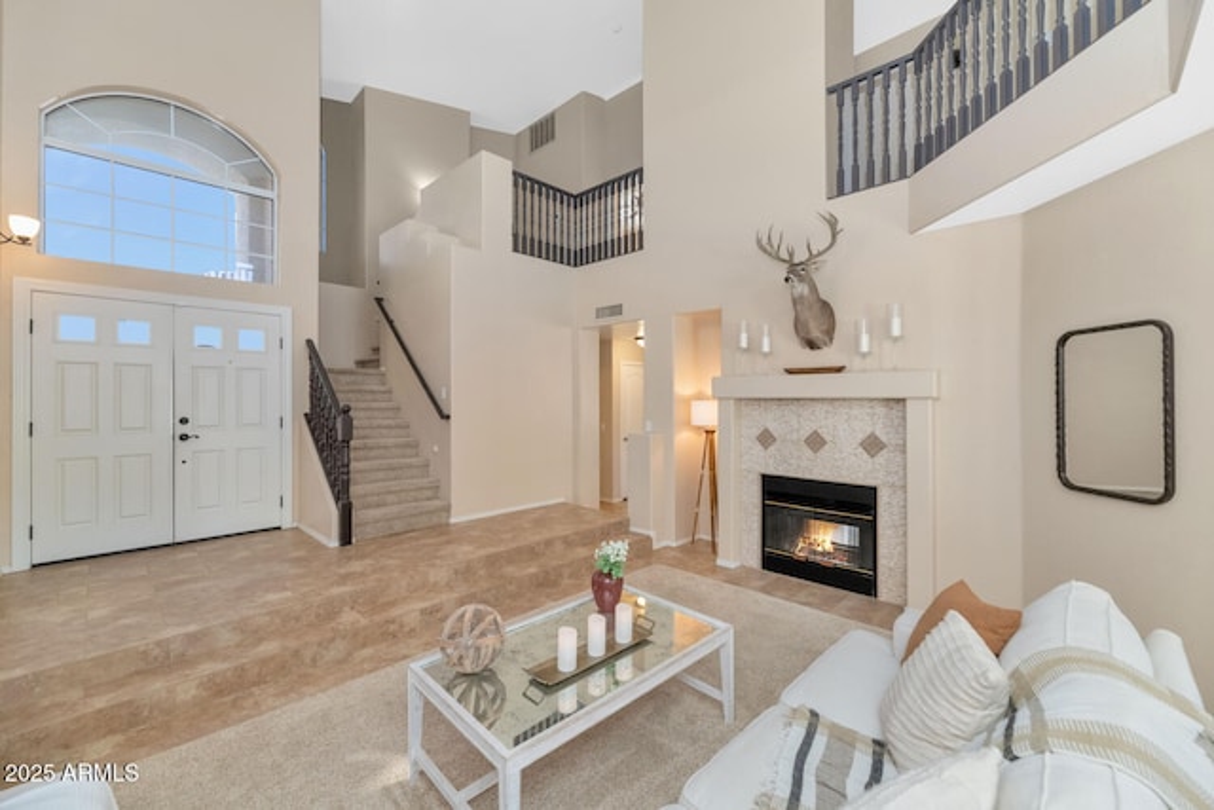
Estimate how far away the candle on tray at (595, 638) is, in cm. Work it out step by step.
Edges: (596, 612), (596, 658)
Actual span: about 21.6 cm
Span in the image = 658 - 612 = 46 px
Focal length: about 510 px
Depth = focal length * actual span / span in the image = 510 * 21.6 / 46 = 239.5 cm
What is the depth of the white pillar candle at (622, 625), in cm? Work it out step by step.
Edges: (624, 601), (623, 644)
Actual span: about 21.4 cm
Span in the image = sqrt((624 - 623)^2 + (644 - 601)^2) = 43 px
Depth = focal length * actual span / span in the image = 510 * 21.4 / 43 = 253.8 cm
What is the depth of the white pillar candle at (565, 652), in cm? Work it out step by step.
Edges: (567, 625), (566, 673)
Actual span: about 21.4 cm
Span in the image = sqrt((567 - 566)^2 + (673 - 625)^2) = 48 px
Depth = focal length * actual span / span in the image = 510 * 21.4 / 48 = 227.4 cm
